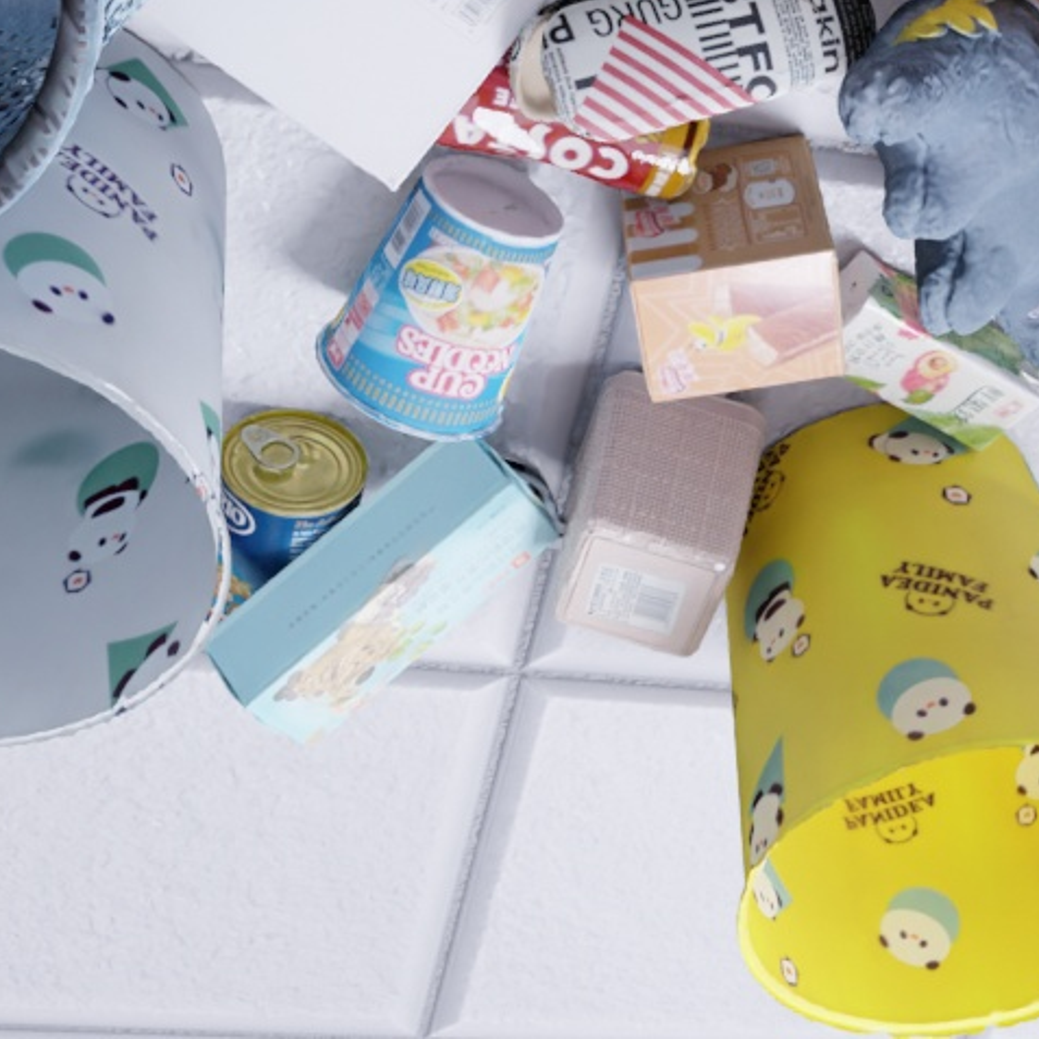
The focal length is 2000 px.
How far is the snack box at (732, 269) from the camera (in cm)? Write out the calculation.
Edges: (717, 145), (754, 390)
True span ~ 11.8 cm
Apparent span = sqrt((754 - 717)**2 + (390 - 145)**2) = 248 px
Distance from the camera = focal length * true span / apparent span = 2000 * 11.8 / 248 = 95.2 cm
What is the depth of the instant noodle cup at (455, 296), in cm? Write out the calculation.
Edges: (485, 156), (394, 430)
True span ~ 13.7 cm
Apparent span = sqrt((485 - 394)**2 + (430 - 156)**2) = 289 px
Distance from the camera = focal length * true span / apparent span = 2000 * 13.7 / 289 = 94.8 cm
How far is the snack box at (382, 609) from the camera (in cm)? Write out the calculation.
Edges: (244, 707), (521, 471)
True span ~ 18.4 cm
Apparent span = sqrt((521 - 244)**2 + (707 - 471)**2) = 364 px
Distance from the camera = focal length * true span / apparent span = 2000 * 18.4 / 364 = 101.1 cm
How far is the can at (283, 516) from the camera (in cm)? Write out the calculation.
Edges: (247, 415), (245, 599)
True span ~ 9.6 cm
Apparent span = sqrt((247 - 245)**2 + (599 - 415)**2) = 184 px
Distance from the camera = focal length * true span / apparent span = 2000 * 9.6 / 184 = 104.3 cm
